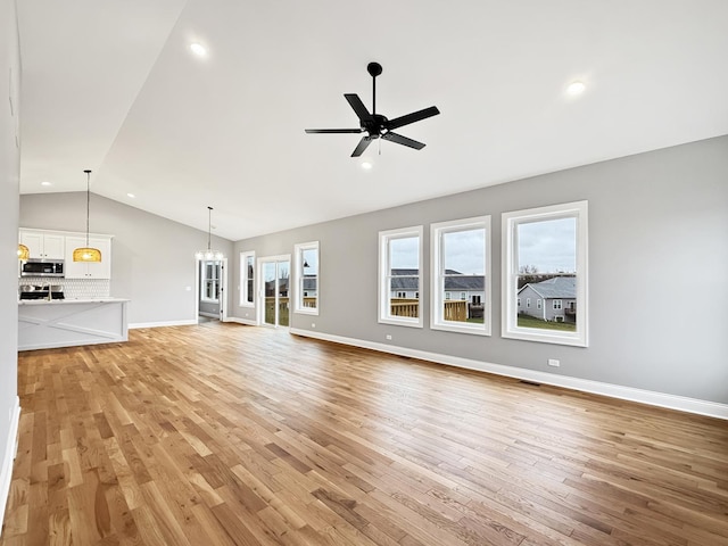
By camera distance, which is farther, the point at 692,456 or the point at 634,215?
the point at 634,215

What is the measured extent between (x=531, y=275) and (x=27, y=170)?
29.9ft

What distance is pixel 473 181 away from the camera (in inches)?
210

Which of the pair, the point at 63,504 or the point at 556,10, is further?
the point at 556,10

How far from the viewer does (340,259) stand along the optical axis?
791cm

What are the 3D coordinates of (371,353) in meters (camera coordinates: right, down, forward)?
(0.14, 1.52, 6.78)

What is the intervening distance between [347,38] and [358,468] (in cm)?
353

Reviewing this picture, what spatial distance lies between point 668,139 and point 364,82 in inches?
129

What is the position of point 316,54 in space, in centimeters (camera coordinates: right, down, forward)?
(-45, -209, 341)

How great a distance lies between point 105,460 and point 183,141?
462 centimetres

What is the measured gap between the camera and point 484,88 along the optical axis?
3.49 metres

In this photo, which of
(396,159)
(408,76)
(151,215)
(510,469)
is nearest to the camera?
(510,469)

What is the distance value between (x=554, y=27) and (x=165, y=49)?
12.1ft

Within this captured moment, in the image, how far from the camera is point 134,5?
2975 mm

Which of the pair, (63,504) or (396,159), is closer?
(63,504)

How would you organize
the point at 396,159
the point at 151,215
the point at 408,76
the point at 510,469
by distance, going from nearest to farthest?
the point at 510,469
the point at 408,76
the point at 396,159
the point at 151,215

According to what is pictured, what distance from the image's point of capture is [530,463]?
8.75 feet

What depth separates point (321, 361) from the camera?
6.04m

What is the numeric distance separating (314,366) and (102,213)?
26.1 ft

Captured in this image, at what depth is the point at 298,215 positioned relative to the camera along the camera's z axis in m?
8.29

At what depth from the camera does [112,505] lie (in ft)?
6.94

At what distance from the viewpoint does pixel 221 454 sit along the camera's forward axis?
2.74 metres

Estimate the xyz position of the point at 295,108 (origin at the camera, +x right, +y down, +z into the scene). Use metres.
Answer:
(-0.82, -1.97, 4.27)
